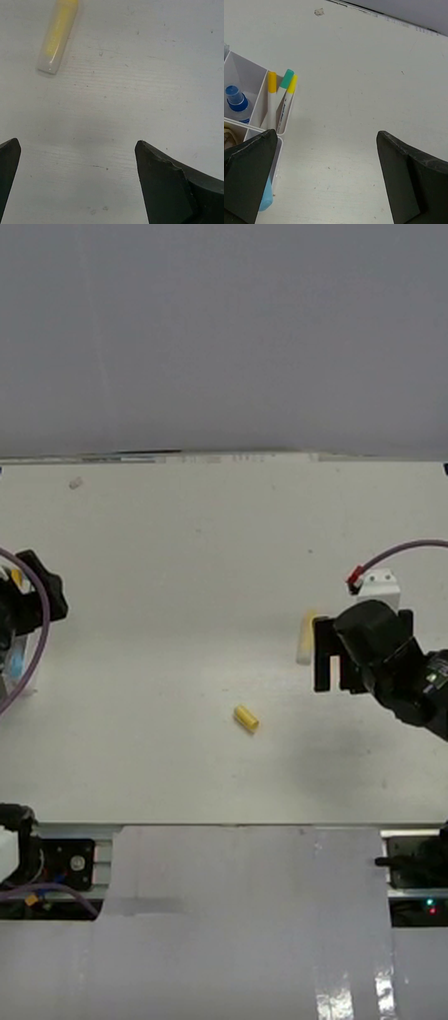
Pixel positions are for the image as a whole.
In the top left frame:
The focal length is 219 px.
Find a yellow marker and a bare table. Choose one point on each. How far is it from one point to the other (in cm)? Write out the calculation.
Yellow marker: pixel (57, 32), depth ≈ 23.2 cm
Bare table: pixel (175, 51), depth ≈ 24.2 cm
Gap in the image plane ≈ 13.2 cm
Depth gap = 24.2 − 23.2 = 1.0 cm
Distance = √(gap in the image plane² + depth gap²) = √(13.2² + 1.0²) = 13.2 cm
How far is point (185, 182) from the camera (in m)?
0.080
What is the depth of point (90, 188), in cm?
25.6
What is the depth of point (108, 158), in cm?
25.3
